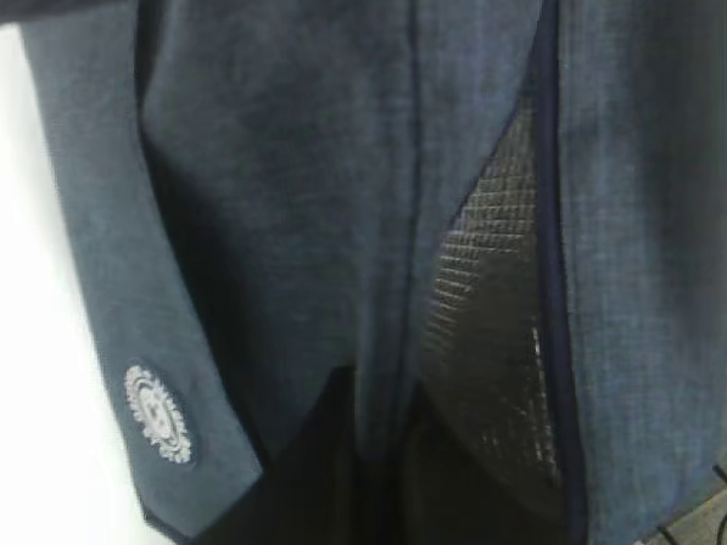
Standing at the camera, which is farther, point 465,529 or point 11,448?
point 11,448

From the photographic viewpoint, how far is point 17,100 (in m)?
0.277

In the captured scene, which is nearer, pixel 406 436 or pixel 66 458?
pixel 406 436

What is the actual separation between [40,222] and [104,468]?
0.125 meters

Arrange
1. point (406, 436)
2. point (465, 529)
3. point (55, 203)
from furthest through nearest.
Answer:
point (55, 203) → point (406, 436) → point (465, 529)

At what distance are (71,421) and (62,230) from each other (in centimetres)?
9.3

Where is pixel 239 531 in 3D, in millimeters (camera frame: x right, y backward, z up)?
(-14, -68, -29)

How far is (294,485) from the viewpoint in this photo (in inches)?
3.07

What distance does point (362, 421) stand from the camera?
9.6 cm

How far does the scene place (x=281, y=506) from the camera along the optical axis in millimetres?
73

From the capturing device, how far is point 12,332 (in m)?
0.285

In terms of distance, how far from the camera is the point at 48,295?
28.9 centimetres

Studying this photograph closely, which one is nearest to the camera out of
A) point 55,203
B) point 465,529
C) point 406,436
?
point 465,529

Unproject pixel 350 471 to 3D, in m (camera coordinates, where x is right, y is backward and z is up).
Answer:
(-0.002, -0.083, -0.027)

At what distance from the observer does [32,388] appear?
290mm

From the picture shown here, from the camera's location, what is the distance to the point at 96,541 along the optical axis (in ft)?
0.998

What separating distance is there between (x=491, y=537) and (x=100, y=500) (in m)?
0.290

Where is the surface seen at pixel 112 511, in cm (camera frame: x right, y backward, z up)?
(-12.5, -30.6, -12.0)

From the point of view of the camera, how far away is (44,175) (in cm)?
28.4

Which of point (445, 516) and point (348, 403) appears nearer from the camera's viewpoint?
point (445, 516)

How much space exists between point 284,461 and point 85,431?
0.254m

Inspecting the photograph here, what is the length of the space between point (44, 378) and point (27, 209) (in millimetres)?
81
